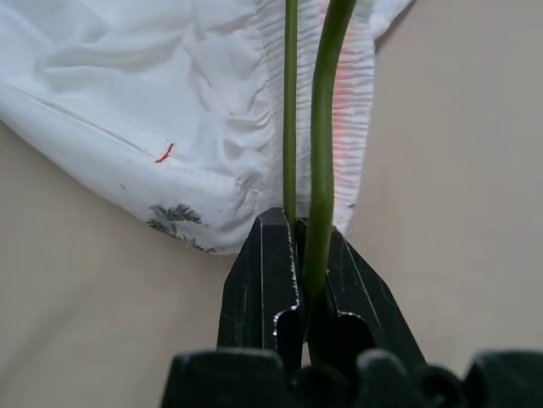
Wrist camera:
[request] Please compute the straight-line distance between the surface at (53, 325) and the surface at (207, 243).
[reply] Around 0.073 meters
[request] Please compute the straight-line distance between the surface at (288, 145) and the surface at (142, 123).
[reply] Around 0.059 meters
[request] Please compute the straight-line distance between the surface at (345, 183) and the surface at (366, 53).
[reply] Around 0.040 meters
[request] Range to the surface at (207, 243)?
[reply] Around 0.104 meters
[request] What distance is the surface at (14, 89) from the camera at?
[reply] Around 0.119 meters
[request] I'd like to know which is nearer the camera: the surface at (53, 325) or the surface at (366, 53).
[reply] The surface at (366, 53)
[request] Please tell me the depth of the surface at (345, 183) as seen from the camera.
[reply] Around 0.100 meters
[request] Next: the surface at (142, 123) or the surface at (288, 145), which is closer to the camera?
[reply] The surface at (288, 145)
